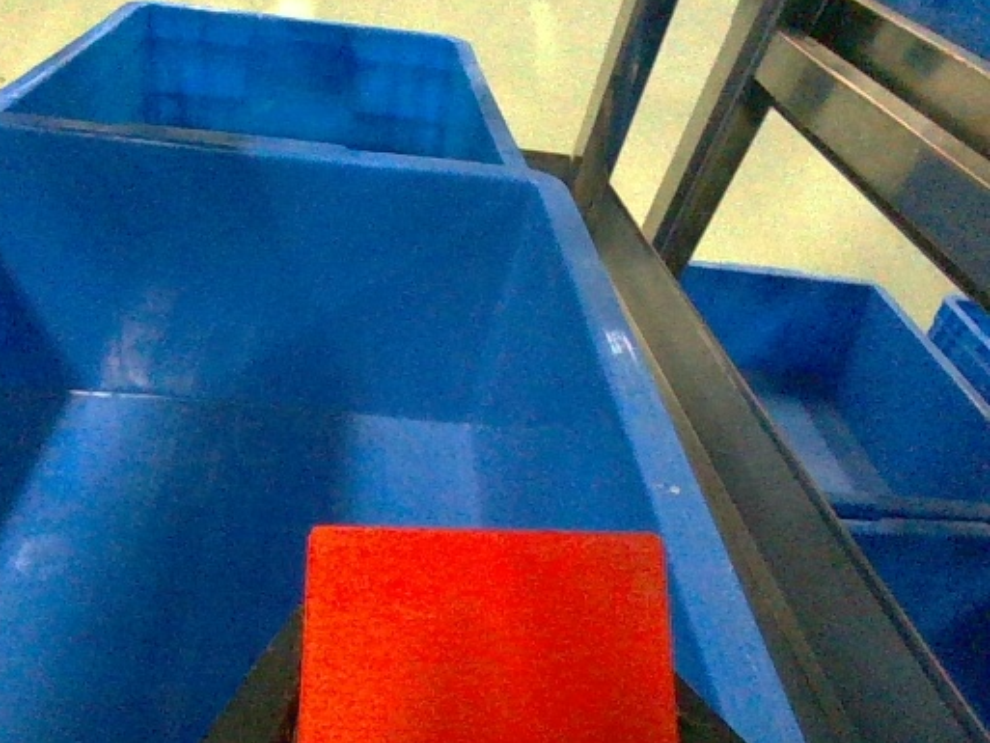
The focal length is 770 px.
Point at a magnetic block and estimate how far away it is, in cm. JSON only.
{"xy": [483, 724], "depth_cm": 7.2}
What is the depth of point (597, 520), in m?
0.28
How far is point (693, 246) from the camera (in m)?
0.84
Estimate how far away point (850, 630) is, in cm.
39.8
